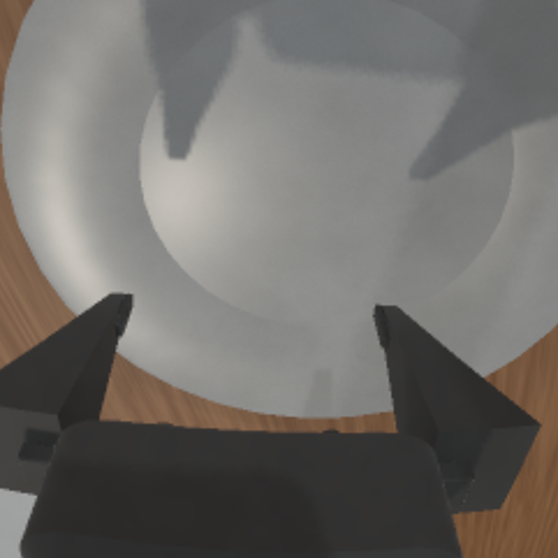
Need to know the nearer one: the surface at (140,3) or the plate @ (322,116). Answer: the surface at (140,3)
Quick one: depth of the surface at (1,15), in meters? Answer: 0.186 meters
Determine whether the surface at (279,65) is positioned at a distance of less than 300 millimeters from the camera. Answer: yes
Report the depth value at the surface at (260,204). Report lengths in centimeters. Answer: 22.8 centimeters
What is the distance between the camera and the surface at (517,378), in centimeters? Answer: 29.6 centimeters
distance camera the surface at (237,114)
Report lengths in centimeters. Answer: 20.5 centimeters
